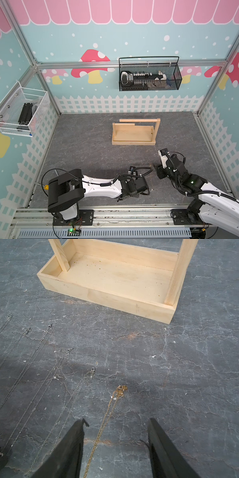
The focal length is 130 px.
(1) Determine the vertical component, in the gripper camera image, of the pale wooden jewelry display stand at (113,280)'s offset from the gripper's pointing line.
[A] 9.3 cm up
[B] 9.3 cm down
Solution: A
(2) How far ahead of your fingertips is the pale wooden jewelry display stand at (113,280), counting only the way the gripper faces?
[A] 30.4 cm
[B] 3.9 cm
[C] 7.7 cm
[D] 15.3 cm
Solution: A
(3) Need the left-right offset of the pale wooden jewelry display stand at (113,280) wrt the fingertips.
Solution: 0.7 cm to the left
